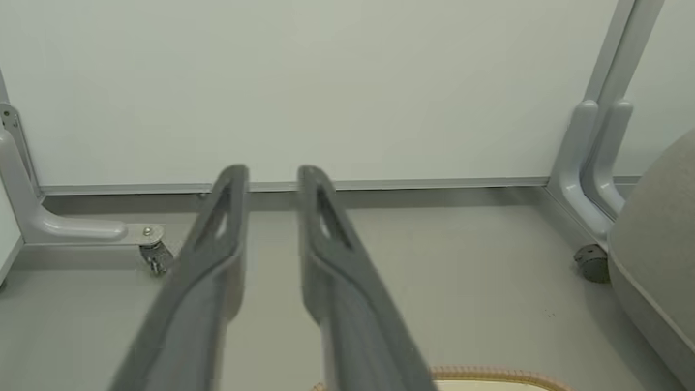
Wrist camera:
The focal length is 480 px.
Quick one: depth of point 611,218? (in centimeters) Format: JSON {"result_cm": 91.5}
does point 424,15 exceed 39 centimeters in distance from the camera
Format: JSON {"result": true}
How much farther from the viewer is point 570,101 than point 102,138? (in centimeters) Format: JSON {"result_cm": 15.1}
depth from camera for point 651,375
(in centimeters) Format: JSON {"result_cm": 72.0}
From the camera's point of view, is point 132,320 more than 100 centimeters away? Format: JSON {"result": false}
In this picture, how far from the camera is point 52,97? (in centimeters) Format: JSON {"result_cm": 66.2}
